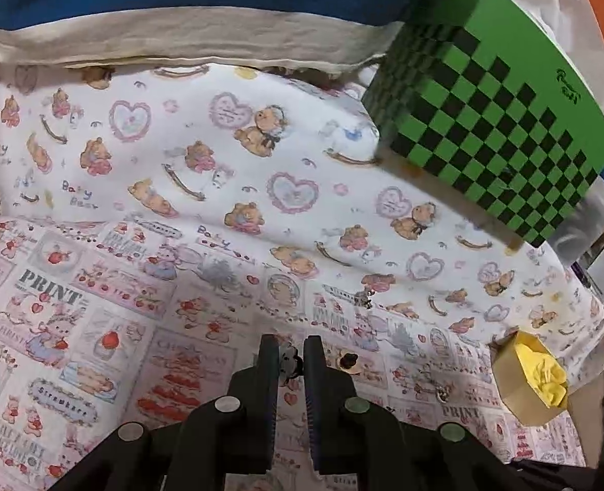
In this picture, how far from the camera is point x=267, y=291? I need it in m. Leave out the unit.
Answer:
0.240
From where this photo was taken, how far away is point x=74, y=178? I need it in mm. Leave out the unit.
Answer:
202
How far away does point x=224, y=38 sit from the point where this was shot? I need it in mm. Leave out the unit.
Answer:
157
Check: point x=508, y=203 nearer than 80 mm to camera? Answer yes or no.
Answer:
No
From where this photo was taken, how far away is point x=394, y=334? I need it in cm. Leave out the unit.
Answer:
26.7
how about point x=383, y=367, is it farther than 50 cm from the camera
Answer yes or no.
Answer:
No
